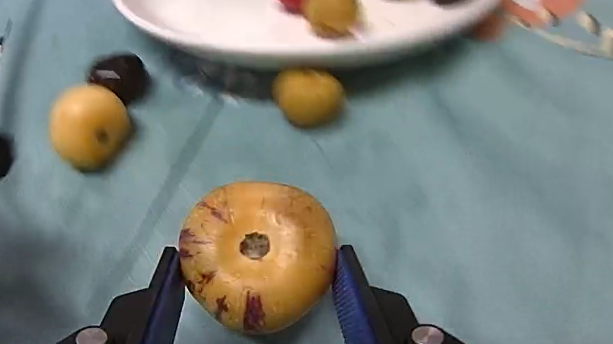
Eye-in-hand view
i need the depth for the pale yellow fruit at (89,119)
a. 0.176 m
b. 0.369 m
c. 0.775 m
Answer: a
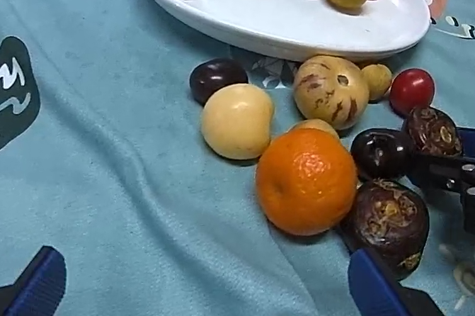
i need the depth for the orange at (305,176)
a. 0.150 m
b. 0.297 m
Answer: a
